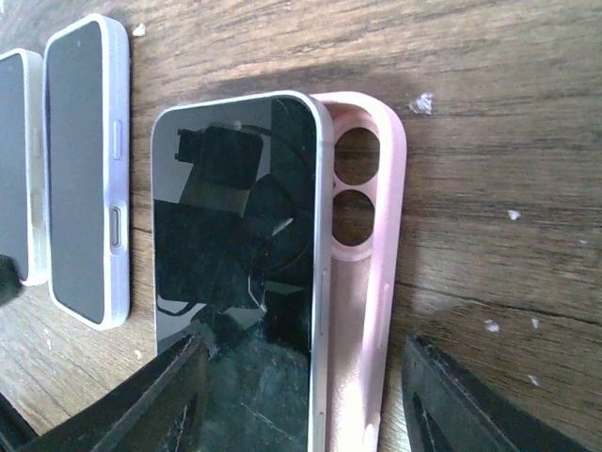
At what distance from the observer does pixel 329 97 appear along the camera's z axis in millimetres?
102

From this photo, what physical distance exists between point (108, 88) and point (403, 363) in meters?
0.164

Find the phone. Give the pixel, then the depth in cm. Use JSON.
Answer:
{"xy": [236, 283], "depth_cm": 11.1}

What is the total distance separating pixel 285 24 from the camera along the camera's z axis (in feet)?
0.388

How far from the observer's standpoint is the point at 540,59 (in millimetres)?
78

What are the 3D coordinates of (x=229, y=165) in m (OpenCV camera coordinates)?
(-0.021, -0.018, 0.109)

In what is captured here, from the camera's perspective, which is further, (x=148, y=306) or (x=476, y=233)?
(x=148, y=306)

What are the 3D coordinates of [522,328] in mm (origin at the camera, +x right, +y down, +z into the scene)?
(51, 24, 84)

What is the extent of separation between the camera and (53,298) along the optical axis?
215 mm

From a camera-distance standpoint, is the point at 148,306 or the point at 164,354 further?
the point at 148,306

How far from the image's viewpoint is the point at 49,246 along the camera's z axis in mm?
216

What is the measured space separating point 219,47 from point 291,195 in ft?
0.250

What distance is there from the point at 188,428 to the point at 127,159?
0.130 metres

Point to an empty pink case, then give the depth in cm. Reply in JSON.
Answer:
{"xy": [369, 283], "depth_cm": 9.5}

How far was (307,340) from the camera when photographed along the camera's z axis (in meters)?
0.098

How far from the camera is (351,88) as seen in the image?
10.6cm

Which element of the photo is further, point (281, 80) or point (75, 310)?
point (75, 310)

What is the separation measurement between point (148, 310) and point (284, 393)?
10.1 centimetres

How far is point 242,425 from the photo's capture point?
11.7 centimetres
